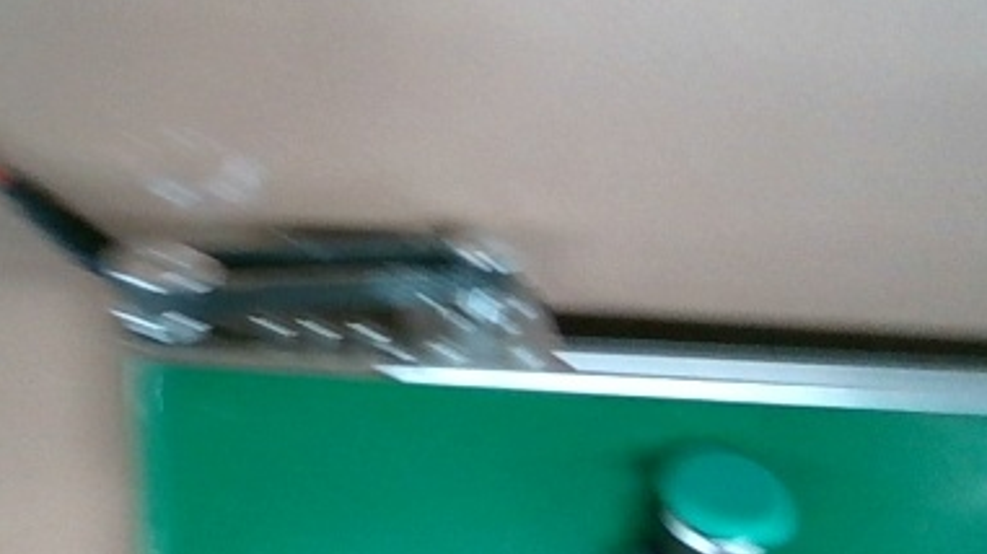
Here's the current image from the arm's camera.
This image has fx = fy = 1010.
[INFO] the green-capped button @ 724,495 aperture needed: 2.7 centimeters
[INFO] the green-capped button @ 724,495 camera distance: 31.8 centimeters
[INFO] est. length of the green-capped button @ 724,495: 4.6 centimeters
